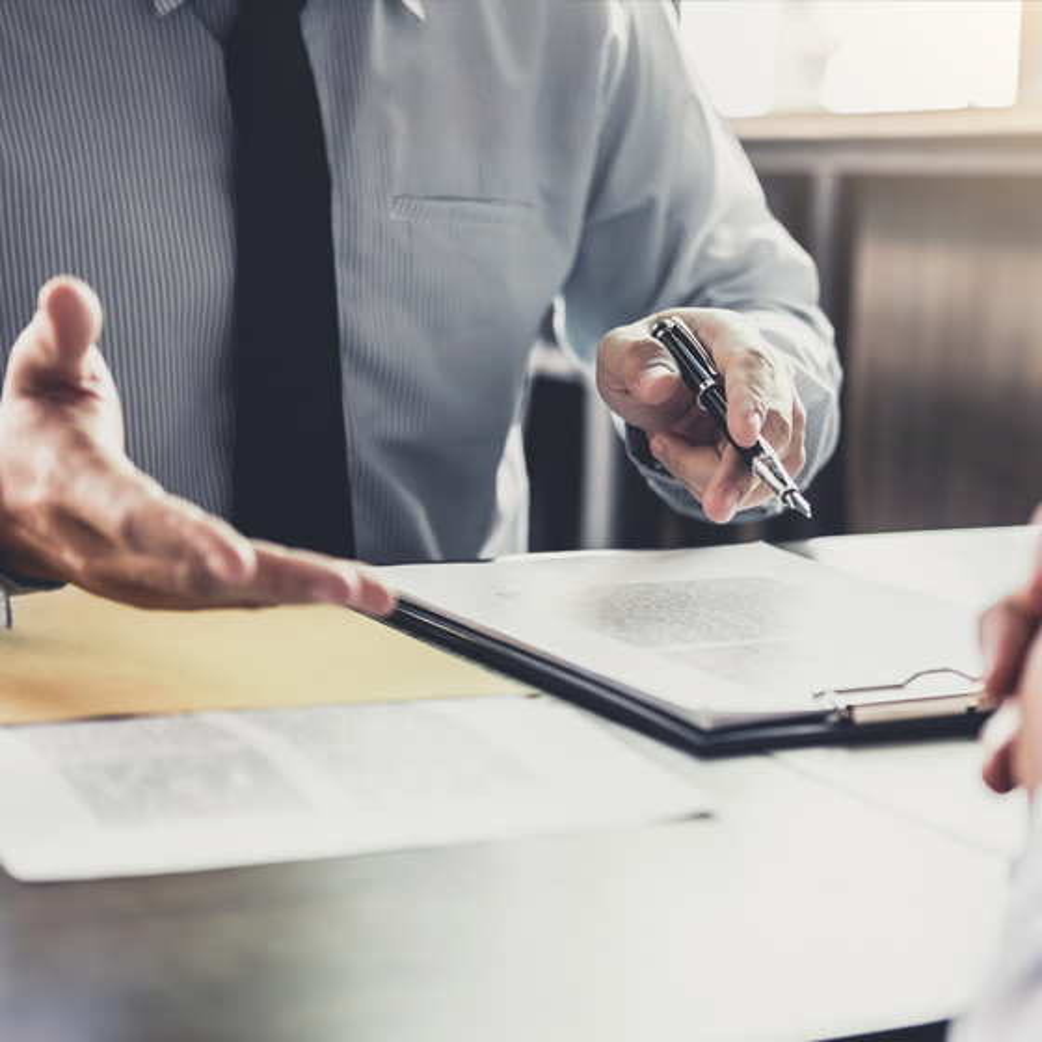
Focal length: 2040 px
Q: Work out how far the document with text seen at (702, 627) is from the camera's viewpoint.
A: ~0.903m
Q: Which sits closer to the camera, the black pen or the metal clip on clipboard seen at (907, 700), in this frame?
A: The metal clip on clipboard
